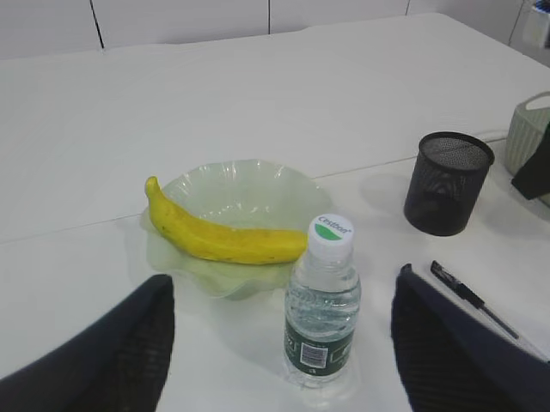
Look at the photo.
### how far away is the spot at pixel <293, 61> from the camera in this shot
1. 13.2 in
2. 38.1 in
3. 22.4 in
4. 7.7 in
2.

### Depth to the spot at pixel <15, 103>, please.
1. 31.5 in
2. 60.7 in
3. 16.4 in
1.

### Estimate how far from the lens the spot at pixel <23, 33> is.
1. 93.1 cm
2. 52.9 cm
1.

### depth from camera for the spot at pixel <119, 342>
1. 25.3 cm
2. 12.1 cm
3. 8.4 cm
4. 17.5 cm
3.

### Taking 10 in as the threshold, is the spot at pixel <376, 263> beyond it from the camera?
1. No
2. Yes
2.

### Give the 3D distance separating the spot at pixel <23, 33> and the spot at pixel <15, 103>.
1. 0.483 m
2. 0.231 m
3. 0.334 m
2.

